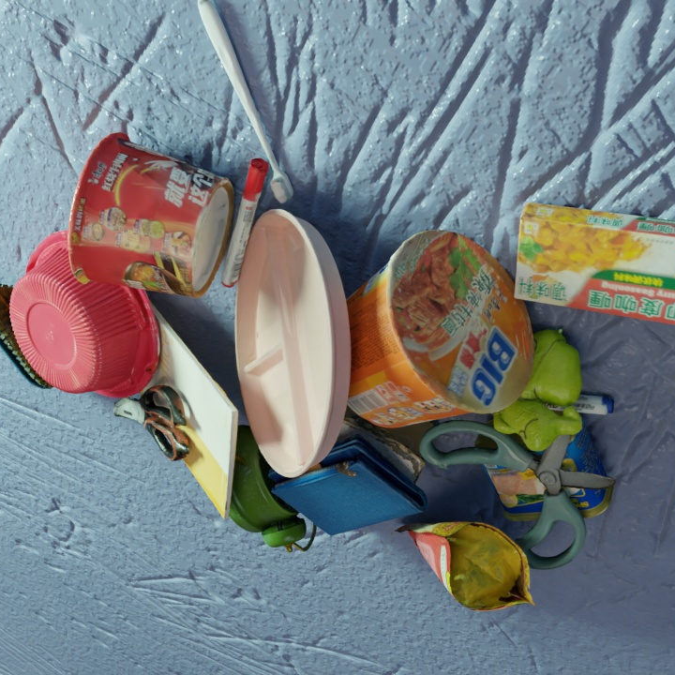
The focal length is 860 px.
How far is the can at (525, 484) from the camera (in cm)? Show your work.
Opposite edges: (487, 474), (606, 474)
Real span across the view ≈ 10.9 cm
Span in pixels = 606 - 487 = 119 px
Depth = focal length × real span / span in pixels = 860 × 10.9 / 119 = 78.8 cm
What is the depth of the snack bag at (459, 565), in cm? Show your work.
Opposite edges: (399, 528), (532, 602)
Real span across the view ≈ 15.1 cm
Span in pixels = √((532 - 399)² + (602 - 528)²) = 152 px
Depth = focal length × real span / span in pixels = 860 × 15.1 / 152 = 85.4 cm
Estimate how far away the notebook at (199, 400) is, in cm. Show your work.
Opposite edges: (153, 308), (232, 480)
Real span across the view ≈ 19.5 cm
Span in pixels = √((232 - 153)² + (480 - 308)²) = 189 px
Depth = focal length × real span / span in pixels = 860 × 19.5 / 189 = 88.7 cm
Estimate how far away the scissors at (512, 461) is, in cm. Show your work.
Opposite edges: (438, 423), (572, 559)
Real span across the view ≈ 17.0 cm
Span in pixels = √((572 - 438)² + (559 - 423)²) = 191 px
Depth = focal length × real span / span in pixels = 860 × 17.0 / 191 = 76.5 cm
